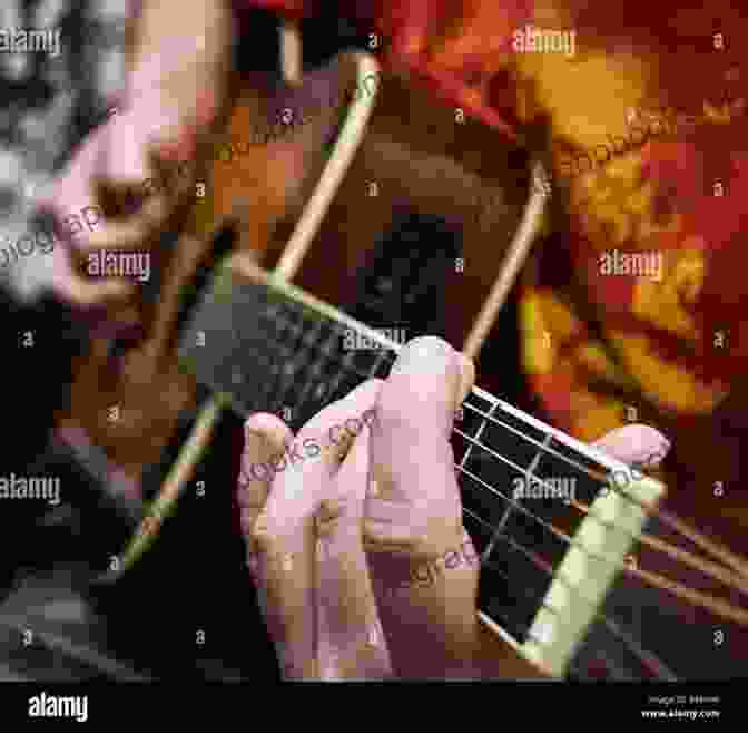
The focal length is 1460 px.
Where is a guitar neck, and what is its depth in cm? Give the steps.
Position in the image: (488, 452)
Opposite edges: (210, 289), (611, 579)
Size in pixels = √((611 − 210)² + (579 − 289)²) = 495 px
Actual size ≈ 14.0 cm
Depth = focal length × actual size / size in pixels = 1460 × 14.0 / 495 = 41.3 cm
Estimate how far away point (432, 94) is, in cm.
50.9
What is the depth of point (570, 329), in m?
0.501
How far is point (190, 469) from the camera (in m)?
0.512
